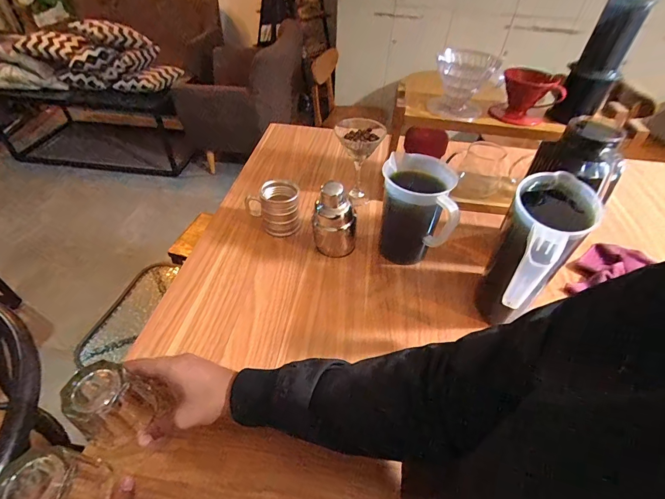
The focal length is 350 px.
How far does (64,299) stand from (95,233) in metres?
0.429

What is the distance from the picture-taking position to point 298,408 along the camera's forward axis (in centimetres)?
40.3

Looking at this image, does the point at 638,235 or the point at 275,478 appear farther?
the point at 638,235

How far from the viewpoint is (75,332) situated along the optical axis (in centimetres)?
181.7

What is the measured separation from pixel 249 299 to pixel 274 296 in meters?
0.041

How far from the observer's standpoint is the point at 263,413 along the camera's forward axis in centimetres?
41.0

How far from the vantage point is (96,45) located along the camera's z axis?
2187 millimetres

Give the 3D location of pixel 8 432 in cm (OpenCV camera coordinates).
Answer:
(-40.3, 22.8, 43.6)

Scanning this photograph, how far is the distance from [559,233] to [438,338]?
0.739ft

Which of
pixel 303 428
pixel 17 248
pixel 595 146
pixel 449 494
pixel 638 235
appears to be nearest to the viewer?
pixel 449 494

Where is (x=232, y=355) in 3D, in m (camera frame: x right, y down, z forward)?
(-0.146, 0.156, 0.513)

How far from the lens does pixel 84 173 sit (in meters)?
2.332

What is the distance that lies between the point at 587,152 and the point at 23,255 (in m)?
2.417

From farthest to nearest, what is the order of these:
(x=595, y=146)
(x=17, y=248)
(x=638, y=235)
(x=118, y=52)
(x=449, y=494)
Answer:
(x=118, y=52)
(x=17, y=248)
(x=638, y=235)
(x=595, y=146)
(x=449, y=494)

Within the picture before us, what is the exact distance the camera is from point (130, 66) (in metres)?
2.275

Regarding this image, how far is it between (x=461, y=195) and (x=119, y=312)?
1139 millimetres

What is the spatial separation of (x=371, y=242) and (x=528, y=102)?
38.3 cm

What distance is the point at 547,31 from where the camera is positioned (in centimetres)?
220.0

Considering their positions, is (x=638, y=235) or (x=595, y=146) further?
(x=638, y=235)

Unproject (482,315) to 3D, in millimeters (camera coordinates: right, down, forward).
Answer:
(254, 112, 592)

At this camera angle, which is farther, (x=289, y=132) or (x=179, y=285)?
(x=289, y=132)

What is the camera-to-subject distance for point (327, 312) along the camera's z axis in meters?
0.570

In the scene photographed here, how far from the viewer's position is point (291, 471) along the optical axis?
43.7 cm
